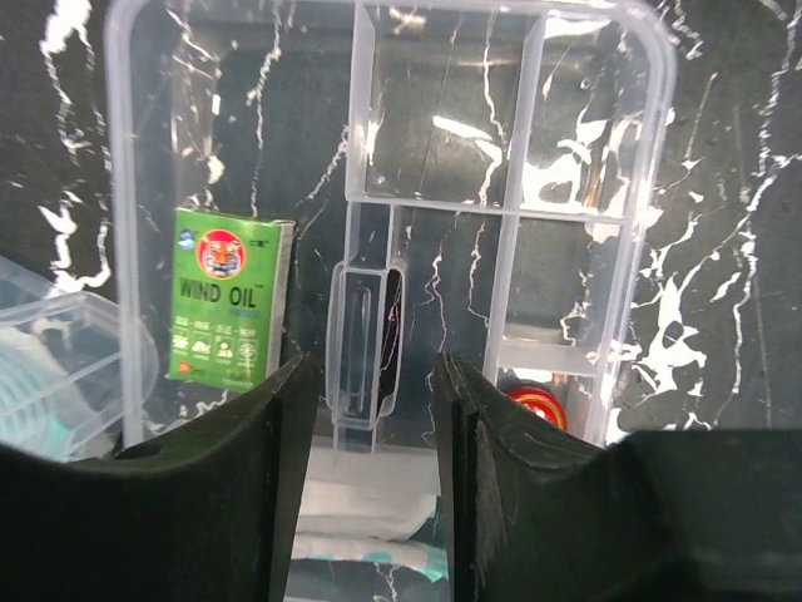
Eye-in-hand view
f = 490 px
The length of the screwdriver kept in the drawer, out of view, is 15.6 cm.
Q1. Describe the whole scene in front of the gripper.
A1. A clear plastic organizer with several compartments sits on a dark surface with white marble-like veins, and a small box labelled WIND OIL lies in one of its sections. A round red item is partly hidden near the right gripper finger, and other clear plastic items are visible at the left edge. Two black gripper fingers reach in from the bottom.

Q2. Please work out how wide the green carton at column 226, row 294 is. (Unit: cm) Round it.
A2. 3 centimeters.

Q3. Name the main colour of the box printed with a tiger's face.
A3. The box is mainly green.

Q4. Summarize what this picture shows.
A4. A black two-fingered gripper is held over a clear divided plastic container holding a small box of wind oil, on a dark veined surface.

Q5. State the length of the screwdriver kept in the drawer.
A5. The screwdriver is 15.6 cm long.

